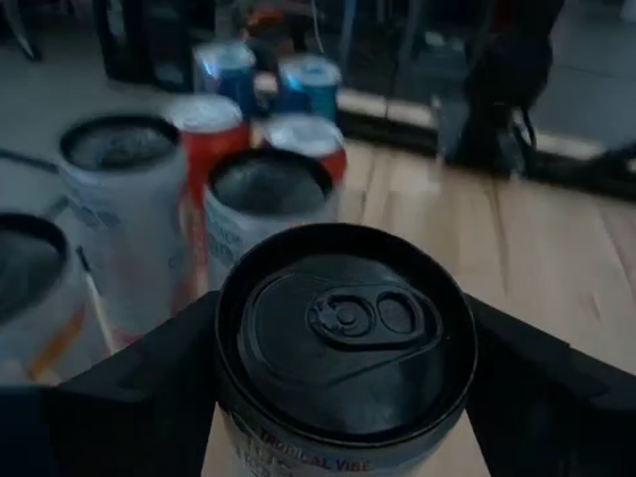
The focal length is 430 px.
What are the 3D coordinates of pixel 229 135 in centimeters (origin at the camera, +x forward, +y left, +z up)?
(29.3, 6.1, 7.0)

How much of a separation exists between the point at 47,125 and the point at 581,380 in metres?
2.83

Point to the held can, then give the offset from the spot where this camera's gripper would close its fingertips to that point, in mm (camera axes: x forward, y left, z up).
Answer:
(342, 330), offset (-21, 2, 1)

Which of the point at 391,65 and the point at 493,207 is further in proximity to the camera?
the point at 391,65

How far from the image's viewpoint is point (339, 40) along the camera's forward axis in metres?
3.01

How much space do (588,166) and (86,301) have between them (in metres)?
0.67

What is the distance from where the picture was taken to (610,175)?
633 millimetres

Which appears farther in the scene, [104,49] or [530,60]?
[104,49]

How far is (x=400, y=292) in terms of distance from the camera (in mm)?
98

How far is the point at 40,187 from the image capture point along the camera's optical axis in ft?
6.22

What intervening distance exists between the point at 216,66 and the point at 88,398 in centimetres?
35.2

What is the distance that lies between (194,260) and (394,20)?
3.28 metres

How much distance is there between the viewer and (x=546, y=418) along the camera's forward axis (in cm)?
7.0

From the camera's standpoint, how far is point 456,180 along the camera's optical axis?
1.996ft

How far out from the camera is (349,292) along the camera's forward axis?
0.10 metres

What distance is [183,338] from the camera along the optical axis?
0.07 m

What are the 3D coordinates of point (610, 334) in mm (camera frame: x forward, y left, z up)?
(413, -279, -92)

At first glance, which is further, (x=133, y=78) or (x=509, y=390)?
(x=133, y=78)
